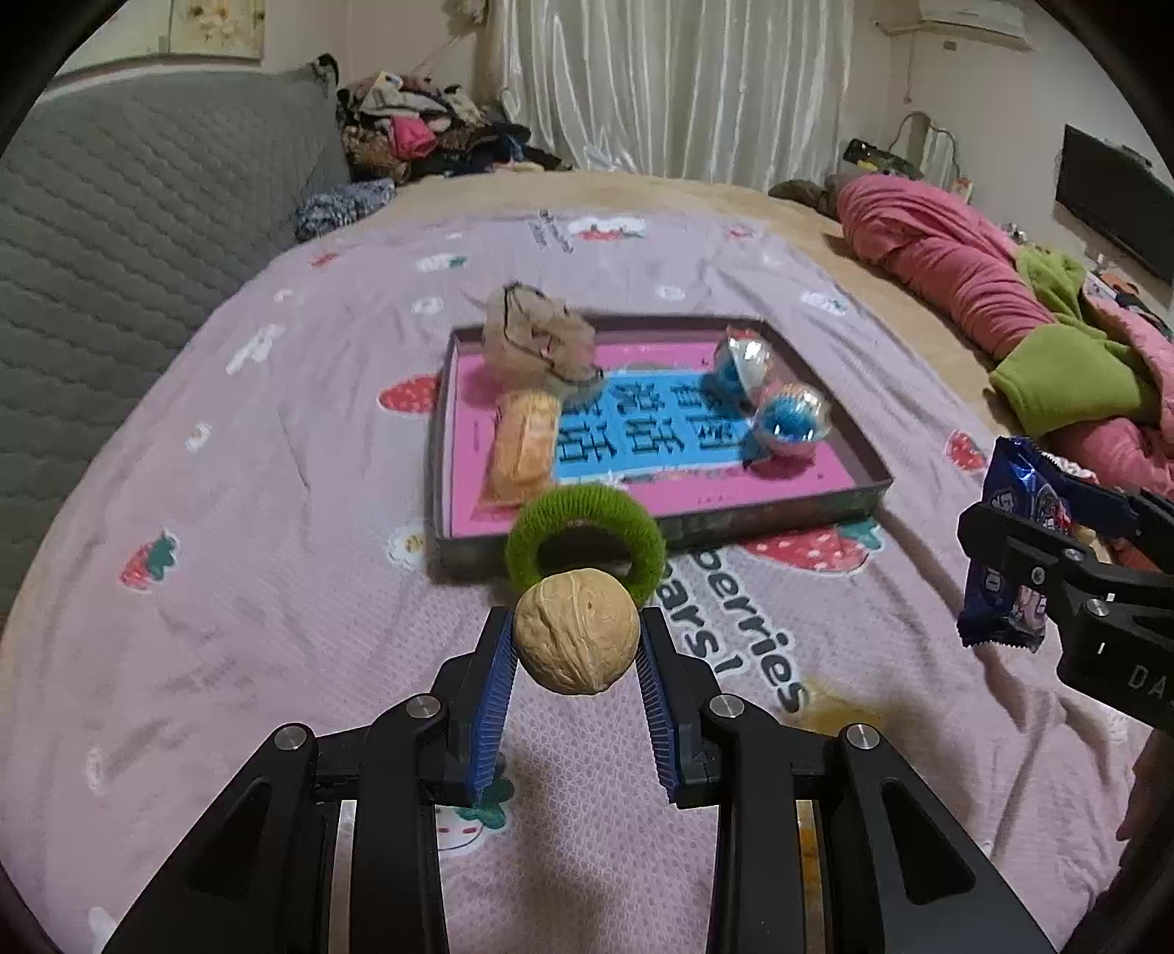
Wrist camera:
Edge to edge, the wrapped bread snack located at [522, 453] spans 4 centimeters.
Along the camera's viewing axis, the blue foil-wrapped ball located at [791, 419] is 28 centimeters out.
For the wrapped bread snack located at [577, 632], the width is 3 centimeters.
